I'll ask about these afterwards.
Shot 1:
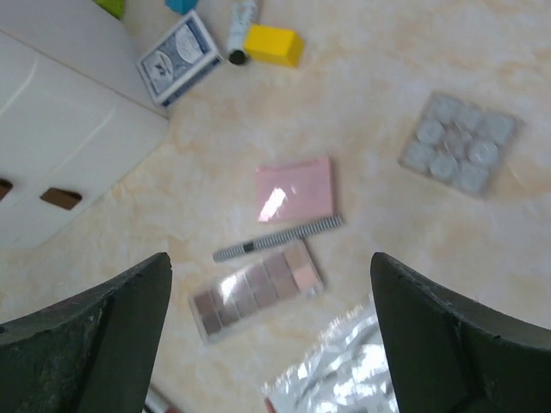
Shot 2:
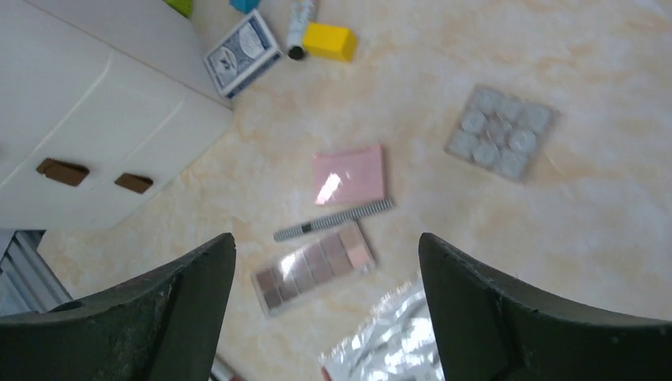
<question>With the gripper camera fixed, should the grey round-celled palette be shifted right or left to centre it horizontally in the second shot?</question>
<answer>left</answer>
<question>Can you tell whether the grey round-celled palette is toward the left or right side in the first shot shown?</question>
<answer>right</answer>
